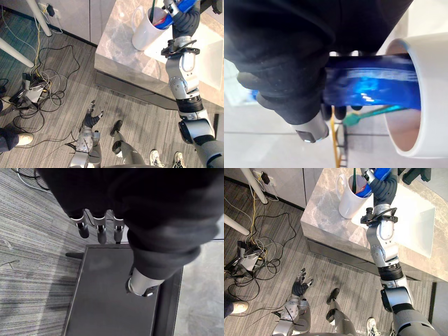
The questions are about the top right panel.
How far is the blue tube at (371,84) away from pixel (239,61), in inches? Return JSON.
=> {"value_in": 3.4}
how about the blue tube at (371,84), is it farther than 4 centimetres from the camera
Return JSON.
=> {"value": true}
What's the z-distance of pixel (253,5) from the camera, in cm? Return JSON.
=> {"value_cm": 3.4}
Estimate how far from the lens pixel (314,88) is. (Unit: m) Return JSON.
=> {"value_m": 0.069}
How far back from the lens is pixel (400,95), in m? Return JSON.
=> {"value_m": 0.105}
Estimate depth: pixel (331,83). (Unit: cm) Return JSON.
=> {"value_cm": 9.5}
